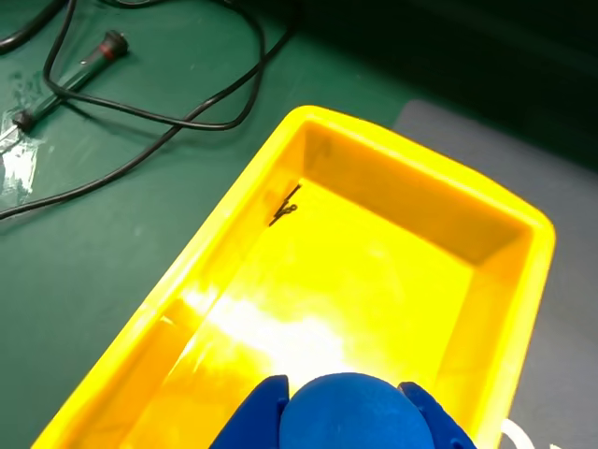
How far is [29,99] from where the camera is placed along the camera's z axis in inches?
9.12

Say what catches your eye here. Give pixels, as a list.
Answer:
- blue ball (348, 412)
- yellow bin (234, 235)
